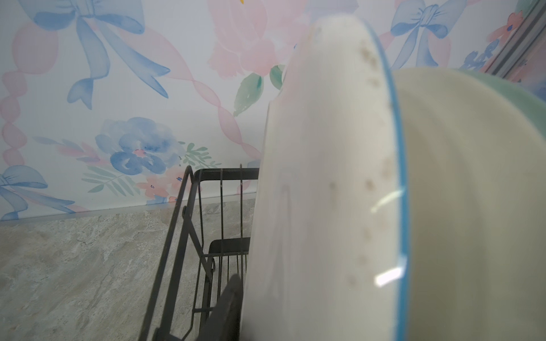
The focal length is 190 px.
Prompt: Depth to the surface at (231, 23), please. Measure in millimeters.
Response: 300

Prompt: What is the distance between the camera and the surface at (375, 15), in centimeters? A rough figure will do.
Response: 34

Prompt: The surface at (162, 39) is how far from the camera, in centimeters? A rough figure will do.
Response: 29

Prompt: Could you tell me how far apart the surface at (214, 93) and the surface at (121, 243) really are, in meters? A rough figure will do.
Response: 0.36

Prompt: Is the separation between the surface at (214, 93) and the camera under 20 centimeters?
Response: no

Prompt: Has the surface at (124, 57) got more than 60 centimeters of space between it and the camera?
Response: no

